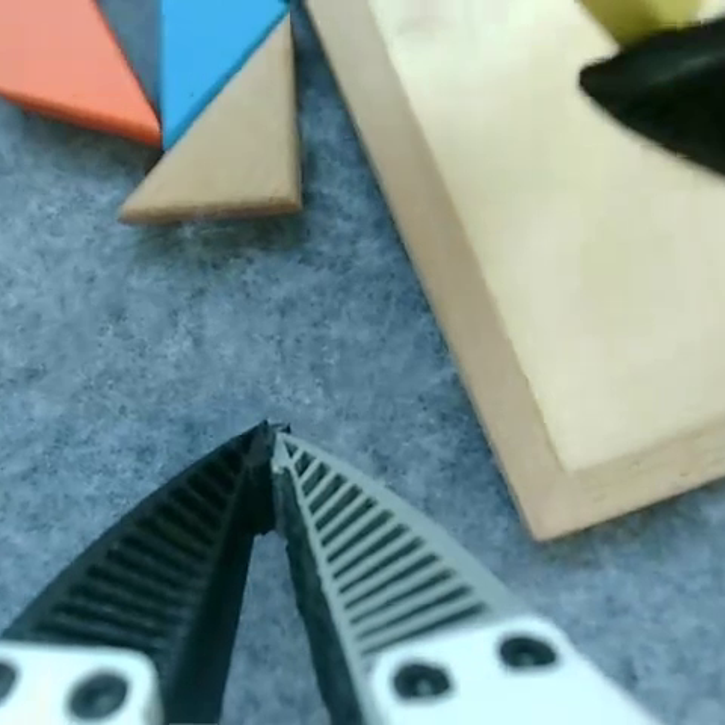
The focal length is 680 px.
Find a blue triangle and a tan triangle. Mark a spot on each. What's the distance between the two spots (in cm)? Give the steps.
Blue triangle: pixel (209, 37), depth ≈ 13.0 cm
Tan triangle: pixel (231, 166), depth ≈ 12.8 cm
Difference in the image plane ≈ 2.6 cm
Depth difference = 13.0 − 12.8 = 0.2 cm
Straight-line distance = √(difference in the image plane² + depth difference²) = √(2.6² + 0.2²) = 2.6 cm
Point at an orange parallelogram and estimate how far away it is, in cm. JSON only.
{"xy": [50, 56], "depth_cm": 13.3}
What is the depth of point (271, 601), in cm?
13.2
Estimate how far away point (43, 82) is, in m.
0.13
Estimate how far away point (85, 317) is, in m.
0.14
